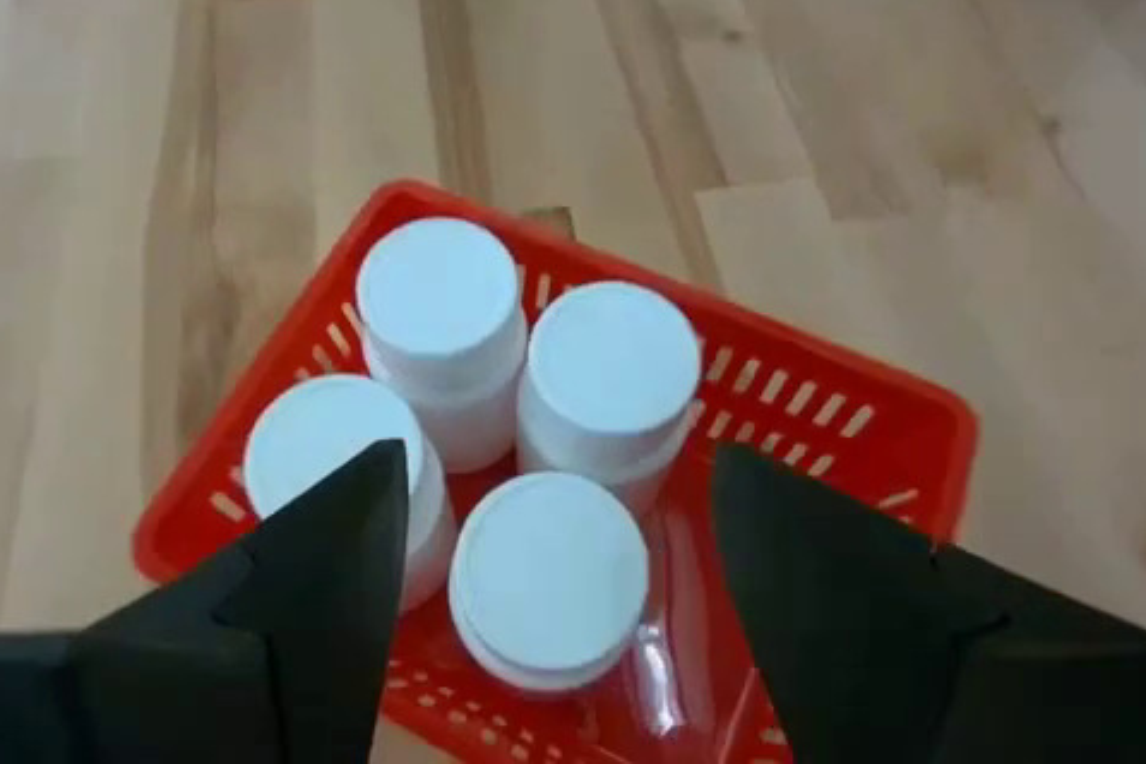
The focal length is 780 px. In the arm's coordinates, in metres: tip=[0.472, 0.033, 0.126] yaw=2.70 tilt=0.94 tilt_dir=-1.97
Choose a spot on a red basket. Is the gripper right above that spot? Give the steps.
Red basket: pixel (873, 428)
Going straight down, the gripper lands at: (559, 559)
Error right in the image: about 0.077 m
Error up in the image: about 0.040 m
Image right, in the arm's axes = (cos(yaw), sin(yaw)) = (cos(2.70), sin(2.70)) = (-0.904, 0.427)
Image up, in the arm's axes = (-sin(yaw), cos(yaw)) = (-0.427, -0.904)
Move = error right * image right + error up * image up = 0.077 * (-0.904, 0.427) + 0.040 * (-0.427, -0.904) = (-0.087, -0.003) m
Goal = tip + move = (0.472, 0.033) + (-0.087, -0.003) = (0.385, 0.030) m
Length of the move = sqrt((-0.087)^2 + (-0.003)^2) = 0.087 m
Lined up (within 0.02 m)? 0.087 >= 0.02, so no
